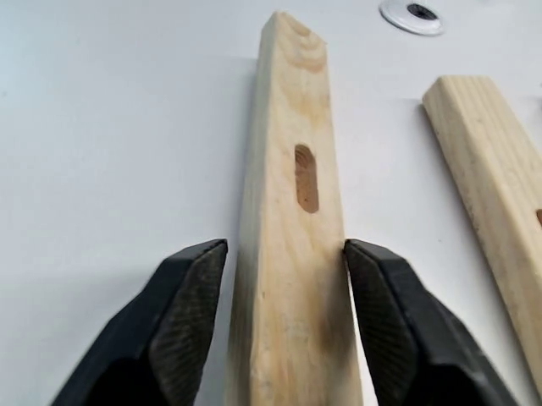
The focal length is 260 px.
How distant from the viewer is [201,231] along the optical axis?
12.5 cm

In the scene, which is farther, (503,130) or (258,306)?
(503,130)

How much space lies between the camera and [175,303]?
0.195ft

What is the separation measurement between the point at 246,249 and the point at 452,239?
11.6cm

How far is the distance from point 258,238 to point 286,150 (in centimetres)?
4.1

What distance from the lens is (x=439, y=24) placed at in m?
0.250

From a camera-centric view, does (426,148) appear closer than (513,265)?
No

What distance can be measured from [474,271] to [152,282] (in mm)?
148

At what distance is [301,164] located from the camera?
11.1 centimetres

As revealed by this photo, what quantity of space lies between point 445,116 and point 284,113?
0.388ft

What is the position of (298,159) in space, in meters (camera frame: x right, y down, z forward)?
(0.009, -0.027, 0.111)

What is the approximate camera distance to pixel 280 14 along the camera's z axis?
0.137 m

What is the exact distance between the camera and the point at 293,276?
8.4 centimetres

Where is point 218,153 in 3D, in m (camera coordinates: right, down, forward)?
(-0.034, -0.039, 0.145)

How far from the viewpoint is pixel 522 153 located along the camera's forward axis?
0.142 metres

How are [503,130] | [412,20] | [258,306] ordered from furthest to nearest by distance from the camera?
[412,20]
[503,130]
[258,306]

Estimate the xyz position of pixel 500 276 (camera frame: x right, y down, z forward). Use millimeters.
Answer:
(105, 25, 122)

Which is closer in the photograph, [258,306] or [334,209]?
[258,306]

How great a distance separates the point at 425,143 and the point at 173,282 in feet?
0.586

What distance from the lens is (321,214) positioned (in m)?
0.099

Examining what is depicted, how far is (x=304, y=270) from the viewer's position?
0.283 feet

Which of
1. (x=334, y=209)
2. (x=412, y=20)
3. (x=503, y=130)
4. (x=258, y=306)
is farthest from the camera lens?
(x=412, y=20)

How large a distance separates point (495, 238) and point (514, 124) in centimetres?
8.1
